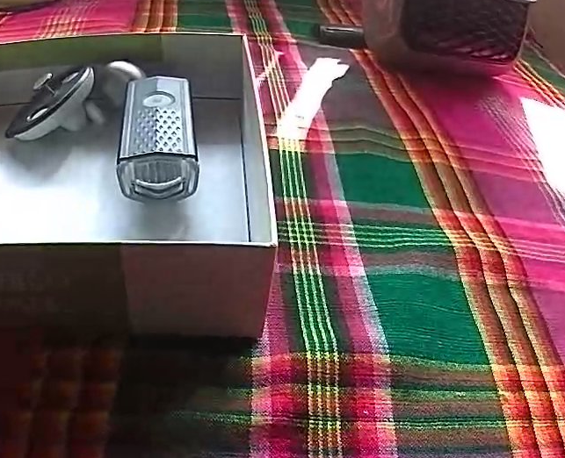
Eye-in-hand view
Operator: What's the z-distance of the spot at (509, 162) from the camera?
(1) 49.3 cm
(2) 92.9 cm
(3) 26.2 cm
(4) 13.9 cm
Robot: 3
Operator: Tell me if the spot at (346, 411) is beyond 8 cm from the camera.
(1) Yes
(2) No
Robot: 1
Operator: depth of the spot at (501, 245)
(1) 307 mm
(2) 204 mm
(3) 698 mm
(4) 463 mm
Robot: 2
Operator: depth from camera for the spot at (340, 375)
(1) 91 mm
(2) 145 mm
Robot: 2
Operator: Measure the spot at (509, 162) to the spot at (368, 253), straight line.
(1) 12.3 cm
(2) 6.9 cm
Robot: 1
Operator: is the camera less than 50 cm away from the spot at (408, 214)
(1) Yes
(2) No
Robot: 1
